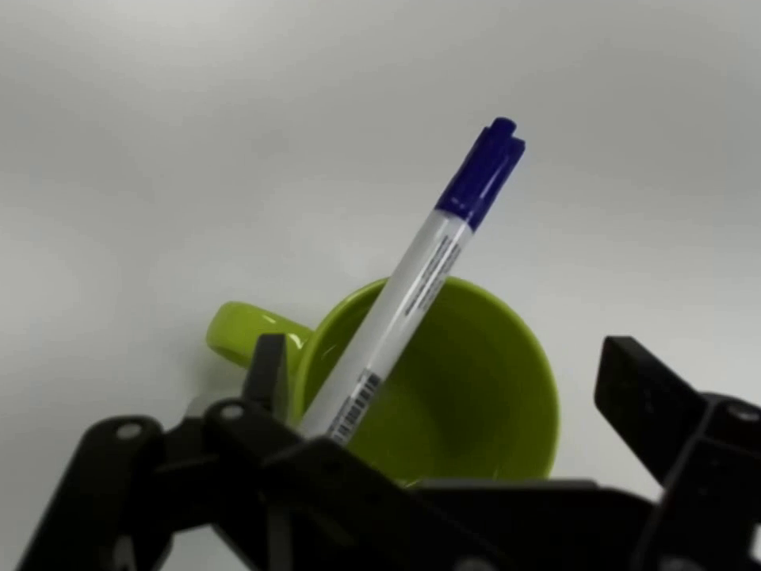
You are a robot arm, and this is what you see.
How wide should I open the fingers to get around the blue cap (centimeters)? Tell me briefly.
Just about 1.4cm.
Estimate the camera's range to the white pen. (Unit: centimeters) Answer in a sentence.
The white pen sits about 16.7cm away.
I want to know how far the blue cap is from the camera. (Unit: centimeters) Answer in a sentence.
I'd say 17.7cm.
